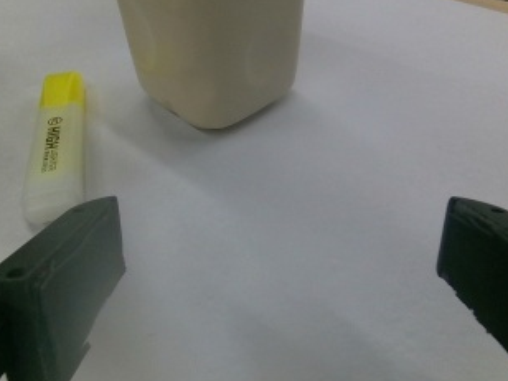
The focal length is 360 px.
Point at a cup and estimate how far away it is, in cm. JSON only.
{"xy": [216, 56], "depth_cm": 16.7}
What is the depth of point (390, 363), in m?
0.12
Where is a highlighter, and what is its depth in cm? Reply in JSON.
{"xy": [55, 152], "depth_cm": 17.3}
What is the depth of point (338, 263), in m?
0.15
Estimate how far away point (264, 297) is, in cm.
13.7
